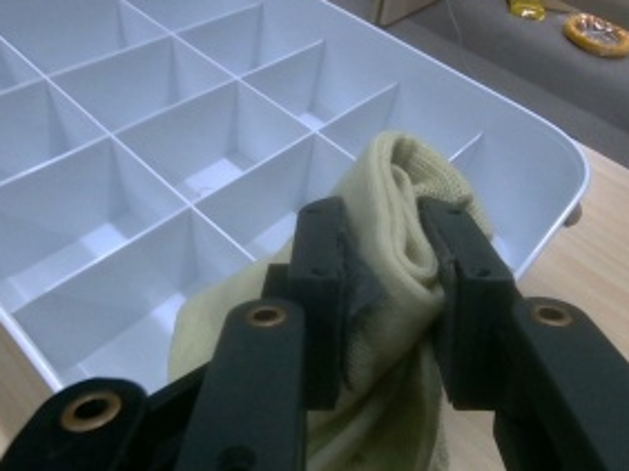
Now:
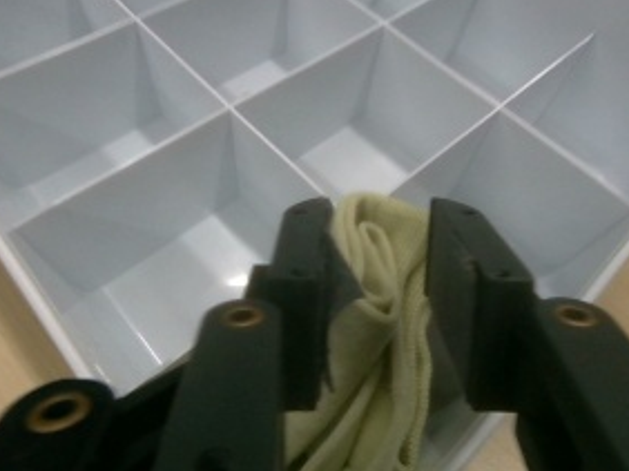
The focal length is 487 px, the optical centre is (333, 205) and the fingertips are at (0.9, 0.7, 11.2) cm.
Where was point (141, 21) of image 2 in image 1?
[115, 136]
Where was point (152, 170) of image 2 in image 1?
[127, 259]
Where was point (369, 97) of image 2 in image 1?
[307, 189]
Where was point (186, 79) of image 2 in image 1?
[152, 181]
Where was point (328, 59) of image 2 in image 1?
[270, 162]
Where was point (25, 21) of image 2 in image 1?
[13, 137]
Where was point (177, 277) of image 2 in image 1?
[147, 349]
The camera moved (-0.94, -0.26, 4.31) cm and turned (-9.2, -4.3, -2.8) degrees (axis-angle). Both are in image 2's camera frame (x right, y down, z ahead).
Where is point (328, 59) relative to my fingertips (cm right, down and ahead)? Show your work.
In image 1: (270, 162)
Lens distortion: small
With the camera's turn undone = (270, 162) rotated by (9.2, 4.3, 2.8) degrees = (310, 80)
Parallax in y = 80 - 59 = 21 px
Pixels from centre = 80 - 205 = -125 px
Depth = (focal length · move down - pixels from centre · move ahead) / parallax = (487 · (-0.26) - (-125) · 4.31) / 21 = (-126.62 - (-538.75)) / 21 = 412.13 / 21 = 19.6 cm
Right of the camera = (x - centre x) · depth / focal length = (328 - 333) · 19.6 / 487 = -0.2 cm
Down from the camera = (y - centre y) · depth / focal length = (59 - 205) · 19.6 / 487 = -5.9 cm
From the fingertips = (right, down, depth) - fingertips = (-0.2, -5.9, 19.6) - (0.9, 0.7, 11.2) = (-1.1, -6.6, 8.4) cm
If I closed now, would that point be between the fingertips? no
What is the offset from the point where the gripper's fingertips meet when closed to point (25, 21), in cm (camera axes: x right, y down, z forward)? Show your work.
In image 1: (13, 137)
Lens distortion: small
With the camera's turn undone = (13, 137) rotated by (9.2, 4.3, 2.8) degrees = (58, 45)
Parallax in x = 58 - 25 = 33 px
Pixels from centre = 58 - 333 = -275 px
Depth = (focal length · move right - pixels from centre · move ahead) / parallax = (487 · (-0.94) - (-275) · 4.31) / 33 = (-457.78 - (-1185.25)) / 33 = 727.47 / 33 = 22.0 cm
Right of the camera ≈ -14.1 cm
Down from the camera ≈ -8.4 cm
From the fingertips = (right, down, depth) - fingertips = (-14.1, -8.4, 22.0) - (0.9, 0.7, 11.2) = (-15.0, -9.1, 10.8) cm
If I closed now, would that point be between the fingertips? no
